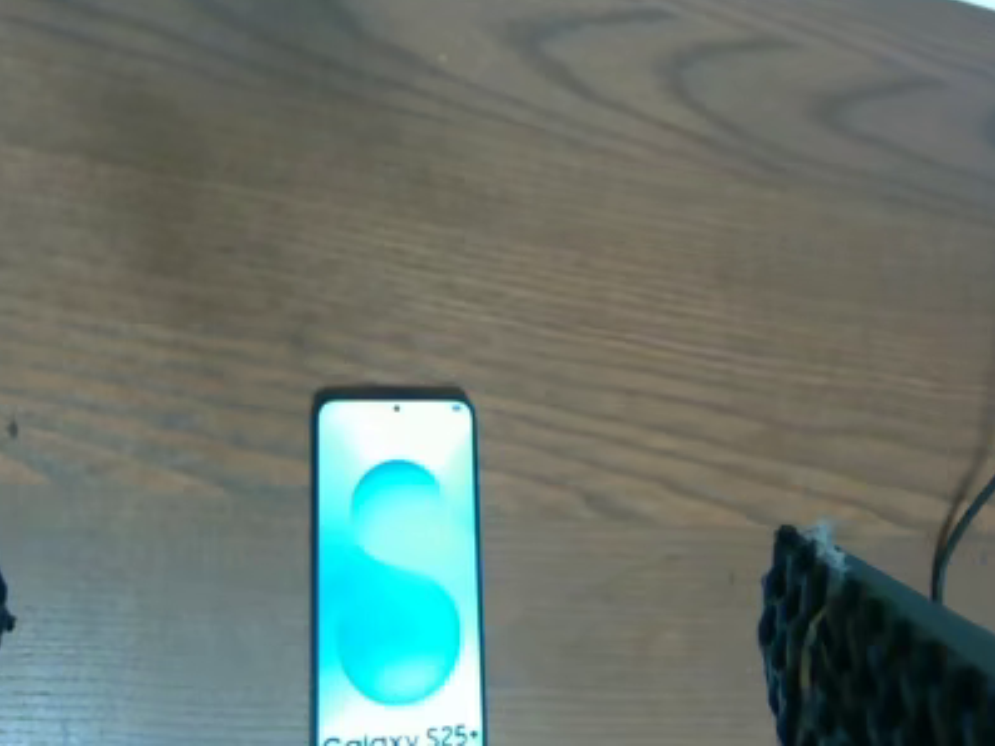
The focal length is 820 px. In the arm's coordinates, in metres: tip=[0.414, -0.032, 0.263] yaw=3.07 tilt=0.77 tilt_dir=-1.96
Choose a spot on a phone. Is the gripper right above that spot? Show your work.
Phone: at (398, 591)
Going straight down, the gripper lands at: (204, 531)
Error right in the image ≈ 0.083 m
Error up in the image ≈ -0.024 m
Image right, in the arm's axes = (cos(yaw), sin(yaw)) = (cos(3.07), sin(3.07)) = (-0.997, 0.072)
Image up, in the arm's axes = (-sin(yaw), cos(yaw)) = (-0.072, -0.997)
Move = error right × image right + error up × image up = 0.083 × (-0.997, 0.072) + (-0.024) × (-0.072, -0.997) = (-0.081, 0.030) m
Target = tip + move = (0.414, -0.032) + (-0.081, 0.030) = (0.333, -0.002) m
Distance to move = √((-0.081)² + 0.030²) = 0.086 m
Lined up (within 0.02 m)? 0.086 ≥ 0.02, so no
